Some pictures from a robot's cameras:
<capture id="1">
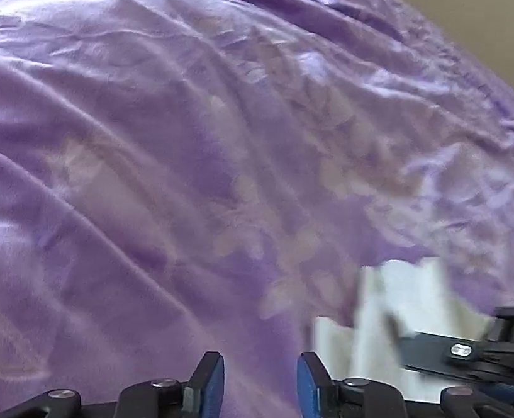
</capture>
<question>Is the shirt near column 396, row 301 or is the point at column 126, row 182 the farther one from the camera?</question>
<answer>shirt near column 396, row 301</answer>
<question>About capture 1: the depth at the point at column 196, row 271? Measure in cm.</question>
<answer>23.0</answer>
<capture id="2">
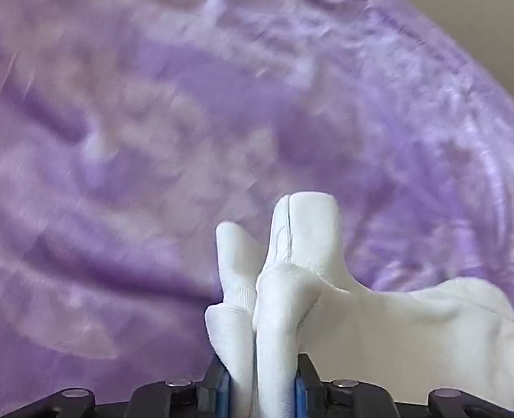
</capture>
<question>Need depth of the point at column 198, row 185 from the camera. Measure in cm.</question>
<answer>25.2</answer>
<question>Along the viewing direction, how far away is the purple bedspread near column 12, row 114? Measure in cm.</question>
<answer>20.0</answer>
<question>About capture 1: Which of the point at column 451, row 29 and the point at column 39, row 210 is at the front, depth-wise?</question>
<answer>point at column 39, row 210</answer>
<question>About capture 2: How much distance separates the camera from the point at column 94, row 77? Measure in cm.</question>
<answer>25.6</answer>
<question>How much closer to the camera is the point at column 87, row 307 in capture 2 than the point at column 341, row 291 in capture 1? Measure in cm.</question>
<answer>12.9</answer>
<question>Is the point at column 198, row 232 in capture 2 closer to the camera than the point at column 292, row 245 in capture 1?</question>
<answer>Yes</answer>
